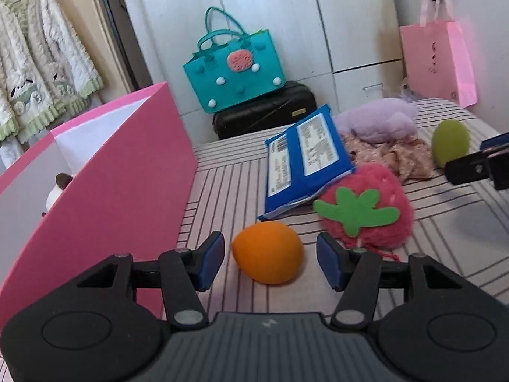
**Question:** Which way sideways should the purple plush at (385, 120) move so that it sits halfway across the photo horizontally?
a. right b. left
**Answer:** b. left

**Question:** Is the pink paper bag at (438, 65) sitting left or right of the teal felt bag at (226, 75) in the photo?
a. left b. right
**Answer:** b. right

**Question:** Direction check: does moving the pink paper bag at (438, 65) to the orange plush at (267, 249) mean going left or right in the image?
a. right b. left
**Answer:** b. left

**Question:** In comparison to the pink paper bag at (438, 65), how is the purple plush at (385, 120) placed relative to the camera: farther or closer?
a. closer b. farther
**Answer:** a. closer

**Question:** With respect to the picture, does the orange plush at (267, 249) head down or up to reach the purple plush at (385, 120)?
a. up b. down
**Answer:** a. up

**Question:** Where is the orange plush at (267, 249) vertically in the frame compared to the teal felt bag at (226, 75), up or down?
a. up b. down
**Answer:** b. down

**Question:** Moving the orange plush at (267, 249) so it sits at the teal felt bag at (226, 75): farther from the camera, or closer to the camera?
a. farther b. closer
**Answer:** a. farther

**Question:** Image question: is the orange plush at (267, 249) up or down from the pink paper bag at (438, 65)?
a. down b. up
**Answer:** a. down

